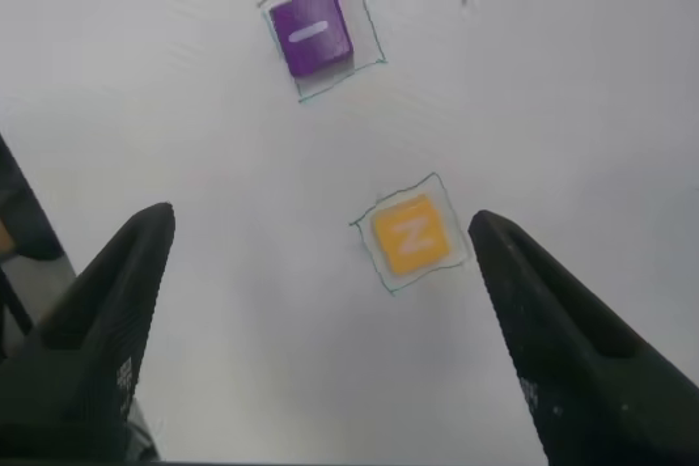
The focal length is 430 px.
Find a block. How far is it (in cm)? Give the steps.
Position in the image: (310, 28)
Opposite edges: (281, 44), (344, 22)
Size in pixels = √((344 - 281)² + (44 - 22)²) = 67 px
Actual size ≈ 2.9 cm
Depth = focal length × actual size / size in pixels = 430 × 2.9 / 67 = 18.6 cm
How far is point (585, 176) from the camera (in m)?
0.205
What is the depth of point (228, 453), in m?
0.278
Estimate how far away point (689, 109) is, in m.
0.191
